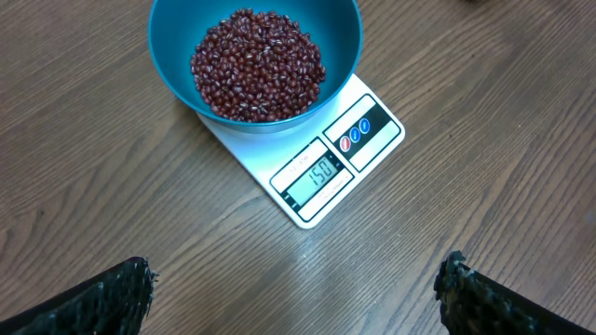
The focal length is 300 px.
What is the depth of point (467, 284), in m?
0.083
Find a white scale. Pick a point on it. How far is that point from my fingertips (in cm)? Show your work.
Where the fingertips would meet: pixel (296, 275), depth ≈ 9.5 cm
White scale: pixel (309, 162), depth ≈ 29.7 cm
Forward = object depth - fingertip depth = 29.7 - 9.5 = 20.2 cm
Right of the fingertips ≈ 1.1 cm
Down from the fingertips ≈ -4.0 cm
Total distance = sqrt(forward^2 + right^2 + down^2) = sqrt(20.2^2 + 1.1^2 + (-4.0)^2) = 20.6 cm
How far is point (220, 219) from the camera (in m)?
0.297
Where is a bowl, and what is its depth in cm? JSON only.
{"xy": [182, 18], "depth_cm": 26.5}
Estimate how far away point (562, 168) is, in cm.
33.5
